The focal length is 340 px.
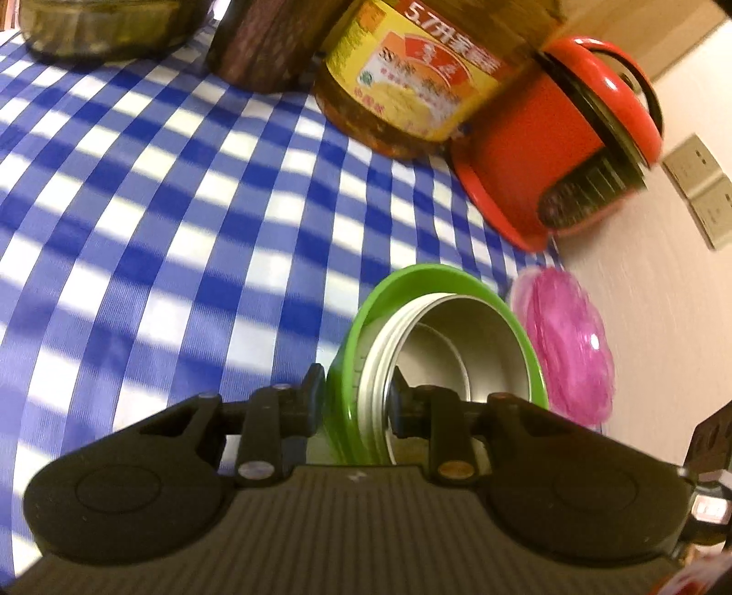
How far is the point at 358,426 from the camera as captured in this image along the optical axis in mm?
119

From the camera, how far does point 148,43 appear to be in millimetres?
220

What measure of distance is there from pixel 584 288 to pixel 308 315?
1.522 ft

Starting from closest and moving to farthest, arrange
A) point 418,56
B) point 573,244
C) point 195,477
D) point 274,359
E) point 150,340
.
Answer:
point 195,477 → point 150,340 → point 274,359 → point 418,56 → point 573,244

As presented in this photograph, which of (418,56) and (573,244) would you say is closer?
(418,56)

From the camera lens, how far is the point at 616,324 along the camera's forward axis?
393mm

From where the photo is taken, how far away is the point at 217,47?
263 millimetres

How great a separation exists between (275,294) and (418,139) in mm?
222

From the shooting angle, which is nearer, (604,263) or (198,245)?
(198,245)

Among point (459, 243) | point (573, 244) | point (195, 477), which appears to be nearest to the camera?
point (195, 477)

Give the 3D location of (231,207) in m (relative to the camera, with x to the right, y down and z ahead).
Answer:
(-0.090, -0.059, 0.228)

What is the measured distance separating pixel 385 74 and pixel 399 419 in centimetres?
28.2

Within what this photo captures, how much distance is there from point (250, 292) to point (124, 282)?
8.0 cm

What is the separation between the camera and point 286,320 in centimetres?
21.0

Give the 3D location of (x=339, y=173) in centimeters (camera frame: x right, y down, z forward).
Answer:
(-1.5, -10.6, 29.7)

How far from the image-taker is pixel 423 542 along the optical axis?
0.138 feet

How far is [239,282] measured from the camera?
0.676 feet

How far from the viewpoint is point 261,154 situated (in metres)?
0.266

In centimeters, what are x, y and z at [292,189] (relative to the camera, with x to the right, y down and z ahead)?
(-5.1, -8.0, 26.1)

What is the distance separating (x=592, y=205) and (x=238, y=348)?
389 mm

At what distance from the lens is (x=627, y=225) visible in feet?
1.310

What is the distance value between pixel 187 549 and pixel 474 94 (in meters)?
0.353

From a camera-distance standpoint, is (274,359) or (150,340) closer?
(150,340)
